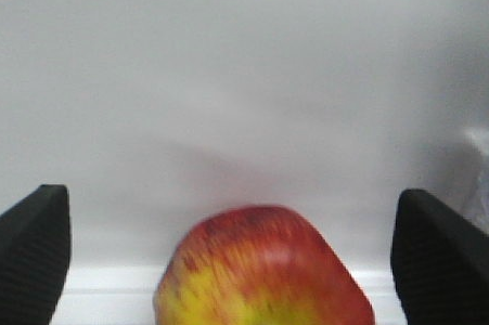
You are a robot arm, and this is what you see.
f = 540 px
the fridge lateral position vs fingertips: 2.1cm left.
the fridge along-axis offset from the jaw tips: 8.6cm.
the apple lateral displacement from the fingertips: 0.5cm right.
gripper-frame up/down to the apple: 4.8cm down.
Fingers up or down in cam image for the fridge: Up.
